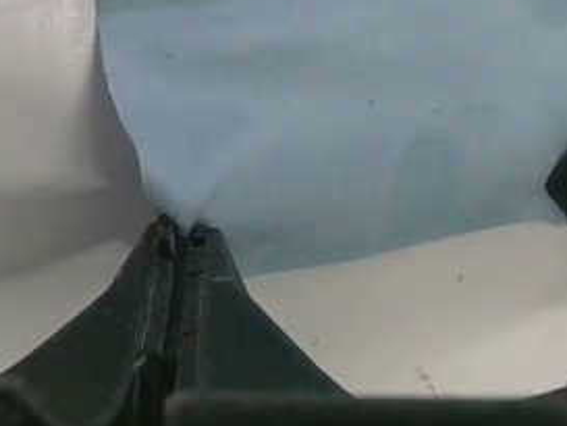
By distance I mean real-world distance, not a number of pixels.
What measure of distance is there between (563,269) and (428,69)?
0.300 feet

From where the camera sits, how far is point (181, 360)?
87 millimetres

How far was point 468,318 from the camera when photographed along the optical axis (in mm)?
225

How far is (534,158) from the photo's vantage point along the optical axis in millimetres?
195

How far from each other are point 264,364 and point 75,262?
0.08 metres

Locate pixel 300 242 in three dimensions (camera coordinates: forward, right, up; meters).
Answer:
(0.177, 0.003, -0.006)

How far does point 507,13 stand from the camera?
17.4 cm

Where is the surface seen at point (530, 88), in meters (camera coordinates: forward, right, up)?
(0.184, 0.055, 0.028)

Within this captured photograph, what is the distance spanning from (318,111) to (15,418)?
5.06 inches

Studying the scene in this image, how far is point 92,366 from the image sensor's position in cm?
8.4

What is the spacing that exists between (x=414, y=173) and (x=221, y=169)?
49 mm

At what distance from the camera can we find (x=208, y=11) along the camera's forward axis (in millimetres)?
141

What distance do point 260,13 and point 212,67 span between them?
13 millimetres

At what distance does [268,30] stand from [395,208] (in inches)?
2.23

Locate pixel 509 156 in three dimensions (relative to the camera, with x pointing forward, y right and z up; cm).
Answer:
(19.1, 5.2, 1.3)

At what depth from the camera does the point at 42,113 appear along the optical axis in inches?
5.36

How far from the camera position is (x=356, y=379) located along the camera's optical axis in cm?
21.5

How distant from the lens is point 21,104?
134 millimetres
